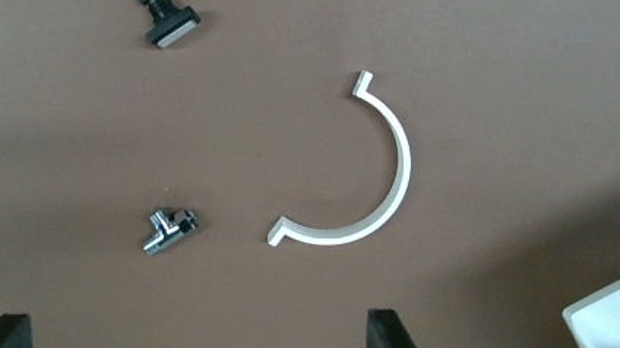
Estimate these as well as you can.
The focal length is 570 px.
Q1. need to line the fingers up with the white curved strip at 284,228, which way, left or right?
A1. Looks like right.

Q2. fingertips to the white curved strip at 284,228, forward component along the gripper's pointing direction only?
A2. Something like 386 millimeters.

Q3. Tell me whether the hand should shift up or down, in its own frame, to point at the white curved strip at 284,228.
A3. You'd move down.

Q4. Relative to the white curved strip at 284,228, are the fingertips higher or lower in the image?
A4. In the image, the fingertips appear lower than the white curved strip at 284,228.

